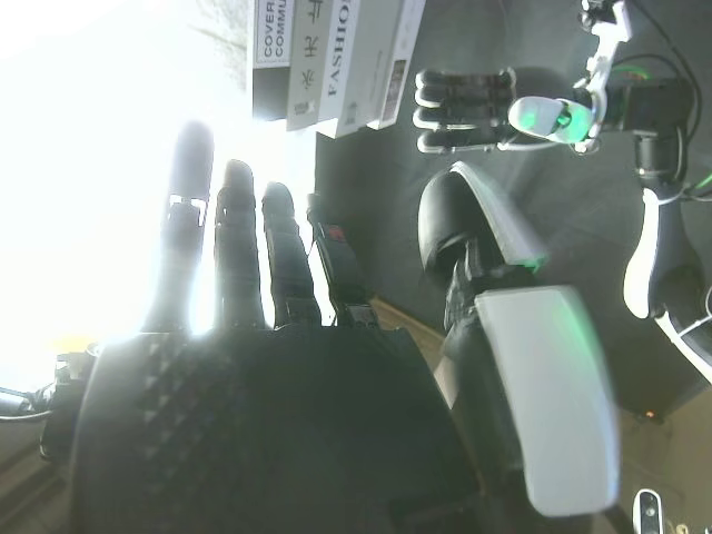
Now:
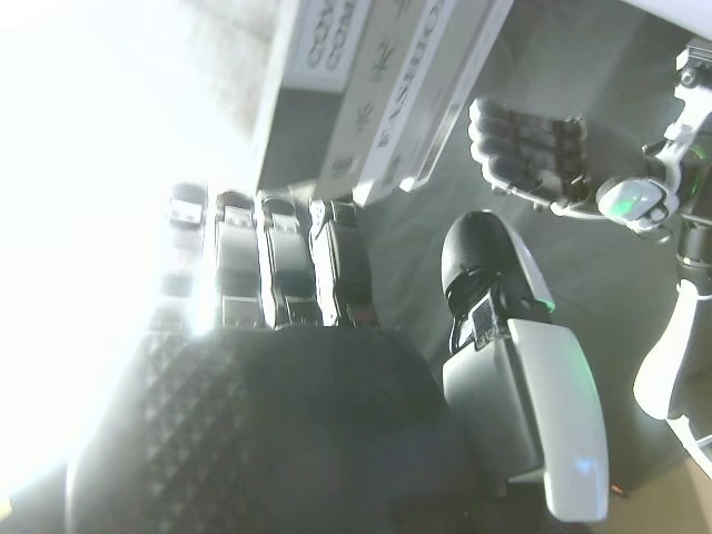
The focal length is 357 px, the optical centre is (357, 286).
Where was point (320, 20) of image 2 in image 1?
[267, 35]
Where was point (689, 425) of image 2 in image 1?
[670, 320]
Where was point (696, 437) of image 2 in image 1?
[678, 330]
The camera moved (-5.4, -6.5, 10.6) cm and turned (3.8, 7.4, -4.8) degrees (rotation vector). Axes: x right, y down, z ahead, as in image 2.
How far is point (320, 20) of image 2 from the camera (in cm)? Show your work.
Same point in image 1: (267, 35)
Lens distortion: too large to triangulate
Depth by eye ≈ 8.1 cm
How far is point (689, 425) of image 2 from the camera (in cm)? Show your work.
Same point in image 1: (670, 320)
Lens distortion: too large to triangulate
Depth by eye ≈ 44.5 cm
